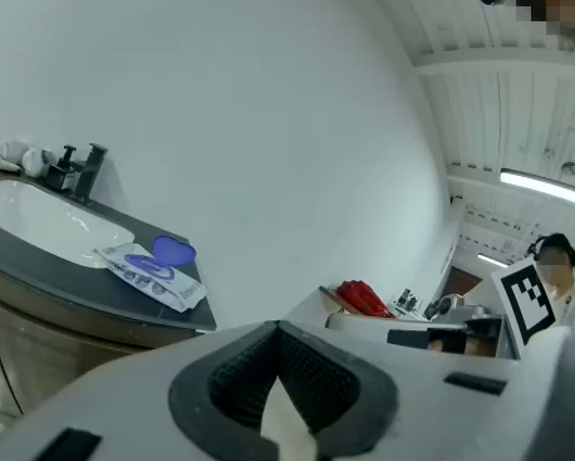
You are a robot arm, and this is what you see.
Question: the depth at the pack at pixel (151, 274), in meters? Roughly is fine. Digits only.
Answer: 0.29

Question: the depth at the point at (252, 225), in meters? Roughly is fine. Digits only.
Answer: 0.83

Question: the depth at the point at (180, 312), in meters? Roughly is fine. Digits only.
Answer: 0.28

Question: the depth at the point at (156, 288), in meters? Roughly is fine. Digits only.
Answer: 0.27

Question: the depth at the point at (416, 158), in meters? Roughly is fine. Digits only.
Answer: 1.60

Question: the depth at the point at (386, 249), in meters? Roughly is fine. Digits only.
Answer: 1.67

